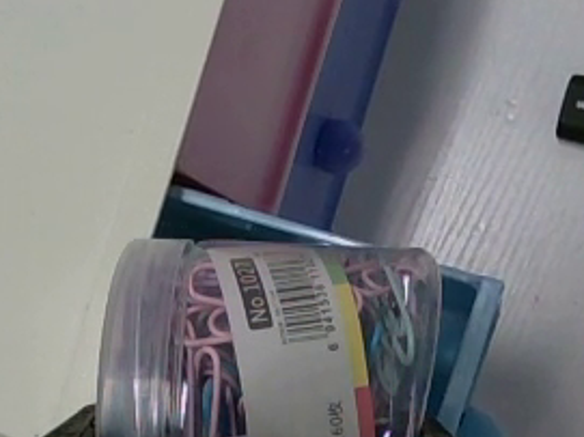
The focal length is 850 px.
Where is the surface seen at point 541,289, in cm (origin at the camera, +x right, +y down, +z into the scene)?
(9.3, 2.7, 31.4)

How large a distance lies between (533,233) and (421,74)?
0.076 metres

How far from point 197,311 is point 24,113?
0.088 m

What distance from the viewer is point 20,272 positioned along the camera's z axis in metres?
0.188

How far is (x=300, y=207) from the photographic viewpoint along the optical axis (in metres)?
0.300

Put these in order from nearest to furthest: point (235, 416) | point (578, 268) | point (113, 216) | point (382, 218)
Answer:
1. point (235, 416)
2. point (113, 216)
3. point (578, 268)
4. point (382, 218)

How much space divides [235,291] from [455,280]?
0.186 feet

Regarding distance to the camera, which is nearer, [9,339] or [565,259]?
[9,339]

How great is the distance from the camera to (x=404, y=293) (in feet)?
0.458

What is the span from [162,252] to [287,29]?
0.115 meters

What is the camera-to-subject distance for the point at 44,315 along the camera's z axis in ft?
0.607

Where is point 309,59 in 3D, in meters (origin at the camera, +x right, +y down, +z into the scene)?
(0.005, -0.047, 0.261)

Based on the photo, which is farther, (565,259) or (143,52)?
(565,259)

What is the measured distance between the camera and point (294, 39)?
246 mm

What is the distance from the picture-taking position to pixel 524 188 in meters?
0.323

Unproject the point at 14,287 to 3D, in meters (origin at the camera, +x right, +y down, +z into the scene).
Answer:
(-0.062, 0.015, 0.188)

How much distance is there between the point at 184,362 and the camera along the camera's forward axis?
12.6 cm

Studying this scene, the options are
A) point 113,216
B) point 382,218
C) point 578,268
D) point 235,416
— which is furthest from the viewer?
point 382,218

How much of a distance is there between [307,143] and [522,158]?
8.9cm

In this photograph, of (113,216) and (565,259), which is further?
(565,259)

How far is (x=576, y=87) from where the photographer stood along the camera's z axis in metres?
0.314

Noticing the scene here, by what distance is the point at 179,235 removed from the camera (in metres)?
0.198
